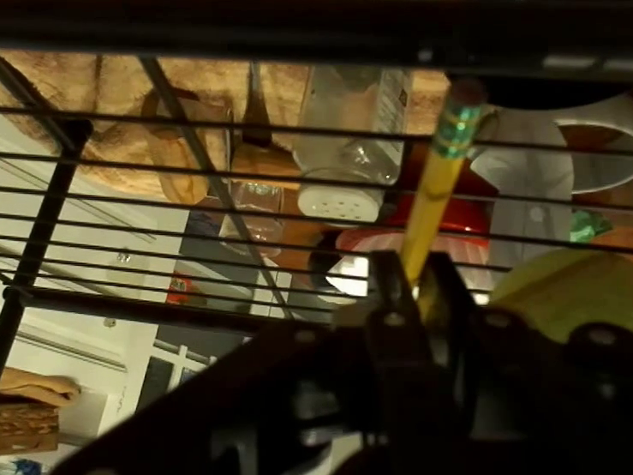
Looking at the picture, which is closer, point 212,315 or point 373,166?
point 373,166

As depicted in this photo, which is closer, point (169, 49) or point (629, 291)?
point (169, 49)

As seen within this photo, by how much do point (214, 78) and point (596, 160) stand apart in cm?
23.9

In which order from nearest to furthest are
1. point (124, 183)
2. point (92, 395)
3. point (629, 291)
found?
point (629, 291) → point (124, 183) → point (92, 395)

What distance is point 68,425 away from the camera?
1653 mm

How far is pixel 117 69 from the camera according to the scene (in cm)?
36.8

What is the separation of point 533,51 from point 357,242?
34.3cm

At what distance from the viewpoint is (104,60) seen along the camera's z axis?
365mm

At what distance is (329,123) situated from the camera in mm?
305

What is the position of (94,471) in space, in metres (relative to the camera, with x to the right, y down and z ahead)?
(-0.030, 0.032, 0.085)

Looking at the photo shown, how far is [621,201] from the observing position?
44.9 centimetres

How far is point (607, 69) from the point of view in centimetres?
12.3

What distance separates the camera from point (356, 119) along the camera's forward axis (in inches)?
11.87

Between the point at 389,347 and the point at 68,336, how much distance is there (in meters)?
1.644

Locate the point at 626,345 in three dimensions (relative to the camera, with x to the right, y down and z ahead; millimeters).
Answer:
(57, 20, 120)

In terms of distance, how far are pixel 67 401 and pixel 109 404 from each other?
12.8 cm

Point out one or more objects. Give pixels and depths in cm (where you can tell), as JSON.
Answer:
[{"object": "mug", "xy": [604, 142]}, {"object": "yellow pencil", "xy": [435, 193], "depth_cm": 13.7}, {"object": "dark metal rack", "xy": [32, 257], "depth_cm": 42.8}, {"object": "yellow-green ball", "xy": [595, 291], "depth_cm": 19.2}]

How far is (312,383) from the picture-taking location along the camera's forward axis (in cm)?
11.8
